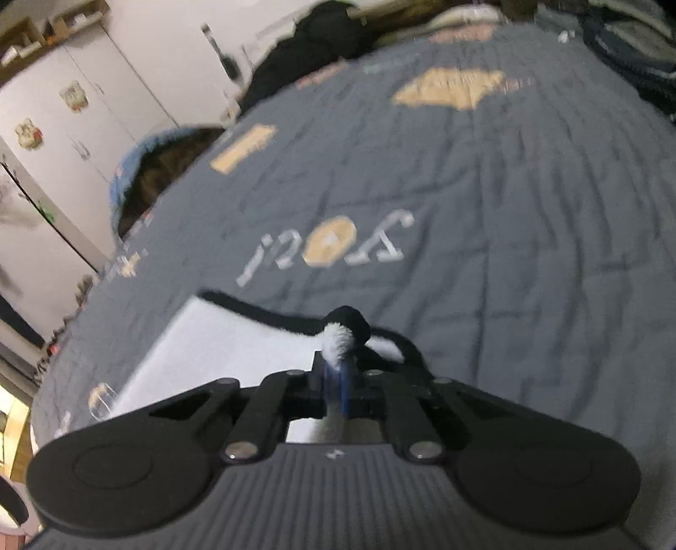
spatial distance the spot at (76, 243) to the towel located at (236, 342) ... 226.2 centimetres.
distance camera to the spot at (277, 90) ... 110.5 centimetres.
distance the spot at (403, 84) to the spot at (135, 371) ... 69.4 centimetres.
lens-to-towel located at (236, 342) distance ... 20.7 centimetres.
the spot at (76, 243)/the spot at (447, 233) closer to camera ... The spot at (447, 233).
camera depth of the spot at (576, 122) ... 25.2 centimetres.
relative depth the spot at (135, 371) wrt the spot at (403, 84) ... -20.8 centimetres.
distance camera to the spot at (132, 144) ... 176.7 centimetres.
